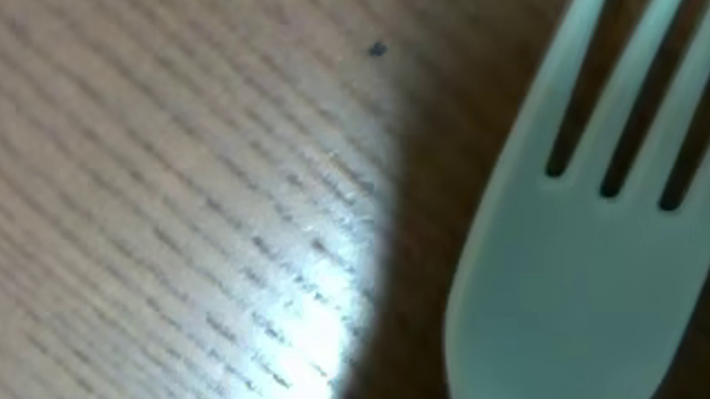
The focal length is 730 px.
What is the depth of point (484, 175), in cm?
8.3
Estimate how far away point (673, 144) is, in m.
0.07
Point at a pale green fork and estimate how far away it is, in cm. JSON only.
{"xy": [583, 270], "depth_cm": 7.9}
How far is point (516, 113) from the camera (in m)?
0.08
